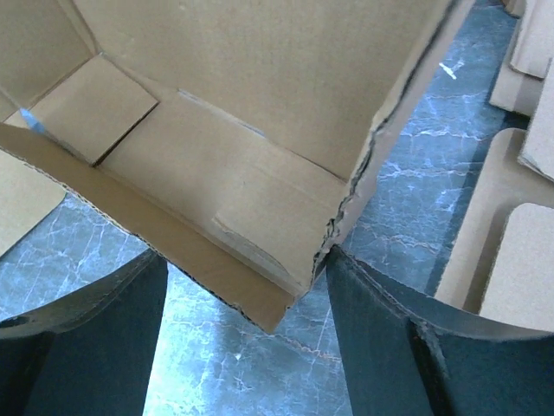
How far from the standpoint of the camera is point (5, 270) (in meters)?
0.195

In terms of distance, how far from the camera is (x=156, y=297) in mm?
128

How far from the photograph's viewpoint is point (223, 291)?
145 mm

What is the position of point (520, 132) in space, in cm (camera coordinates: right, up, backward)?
(11.1, 3.5, -17.8)

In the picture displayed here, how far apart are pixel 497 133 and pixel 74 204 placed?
22.0 centimetres

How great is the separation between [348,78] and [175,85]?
11.2 cm

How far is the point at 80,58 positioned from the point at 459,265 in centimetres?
23.6

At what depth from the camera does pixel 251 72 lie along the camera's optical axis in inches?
6.28

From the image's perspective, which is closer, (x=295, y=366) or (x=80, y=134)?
(x=295, y=366)

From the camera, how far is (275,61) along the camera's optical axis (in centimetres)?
14.6

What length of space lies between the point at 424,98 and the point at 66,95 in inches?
8.03

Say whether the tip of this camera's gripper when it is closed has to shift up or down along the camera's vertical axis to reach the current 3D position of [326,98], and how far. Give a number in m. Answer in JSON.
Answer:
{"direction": "up", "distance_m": 0.060}

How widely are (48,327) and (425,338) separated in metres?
0.069

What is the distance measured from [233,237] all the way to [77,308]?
0.106 metres

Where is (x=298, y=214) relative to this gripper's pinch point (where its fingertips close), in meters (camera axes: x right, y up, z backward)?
(0.023, 0.014, -0.035)

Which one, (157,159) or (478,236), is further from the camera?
(157,159)

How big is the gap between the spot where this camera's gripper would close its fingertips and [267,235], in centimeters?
3.4

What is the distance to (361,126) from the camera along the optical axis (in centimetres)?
14.7

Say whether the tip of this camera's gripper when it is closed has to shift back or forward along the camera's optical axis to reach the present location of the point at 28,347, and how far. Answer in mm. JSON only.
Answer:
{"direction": "back", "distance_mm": 95}

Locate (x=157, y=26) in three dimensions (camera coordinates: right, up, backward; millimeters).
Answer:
(-56, 85, -172)

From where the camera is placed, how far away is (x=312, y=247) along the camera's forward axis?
17.8cm

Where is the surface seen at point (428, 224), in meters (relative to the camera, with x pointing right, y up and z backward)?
(0.073, -0.008, -0.185)

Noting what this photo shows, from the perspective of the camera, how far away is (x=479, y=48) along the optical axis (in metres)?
0.207

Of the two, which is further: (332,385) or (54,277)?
(54,277)

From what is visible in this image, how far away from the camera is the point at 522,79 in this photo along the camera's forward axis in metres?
0.194
